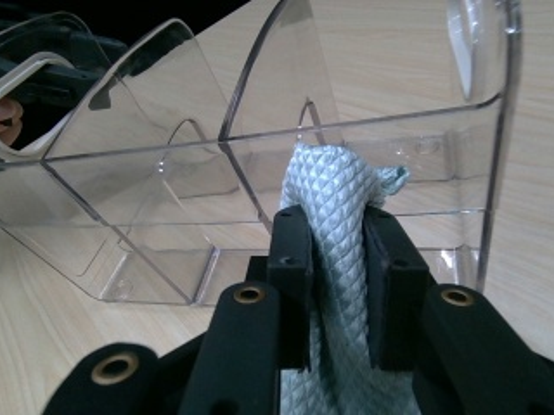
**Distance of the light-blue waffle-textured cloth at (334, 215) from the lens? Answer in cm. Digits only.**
9.0

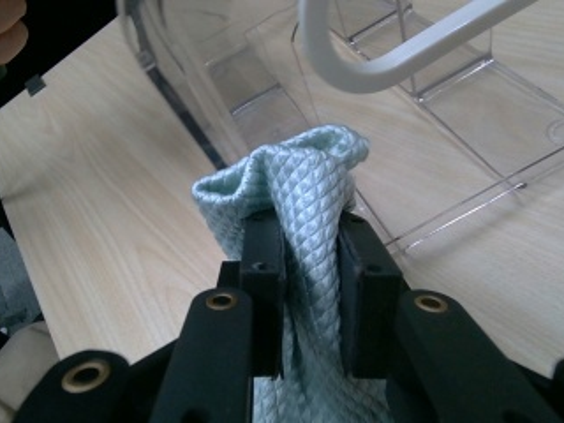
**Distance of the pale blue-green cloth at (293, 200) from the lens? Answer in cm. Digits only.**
9.1

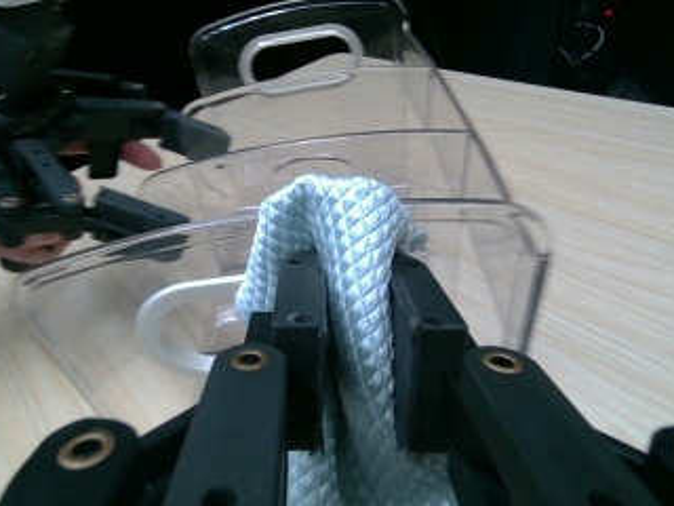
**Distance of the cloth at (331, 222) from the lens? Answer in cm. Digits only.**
9.3

